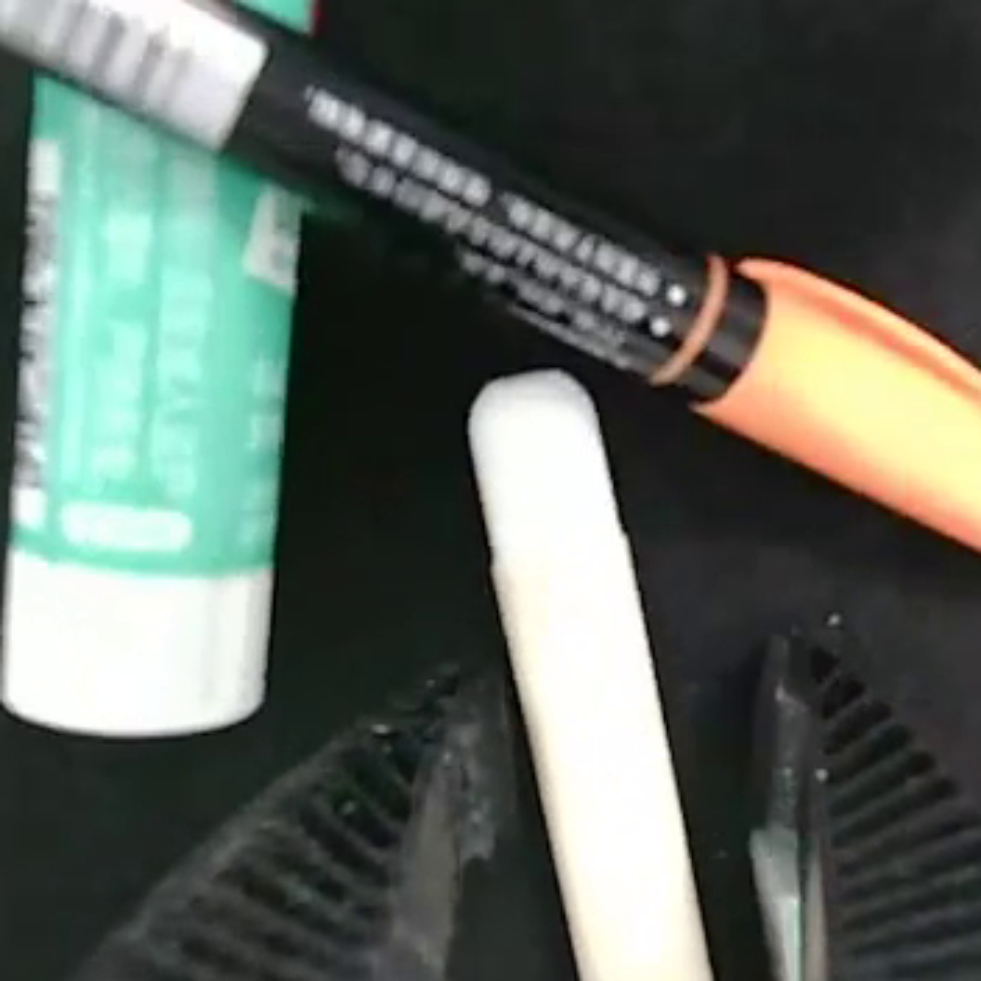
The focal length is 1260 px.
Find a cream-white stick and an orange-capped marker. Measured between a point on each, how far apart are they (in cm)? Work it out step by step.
Cream-white stick: at (569, 533), depth ≈ 11.6 cm
Orange-capped marker: at (586, 243), depth ≈ 9.8 cm
Difference across the image ≈ 2.3 cm
Depth difference = 11.6 - 9.8 = 1.8 cm
Straight-line distance = √(difference across the image² + depth difference²) = √(2.3² + 1.8²) = 2.9 cm
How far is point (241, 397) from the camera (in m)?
0.10
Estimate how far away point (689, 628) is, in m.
0.13
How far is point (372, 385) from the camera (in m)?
0.12
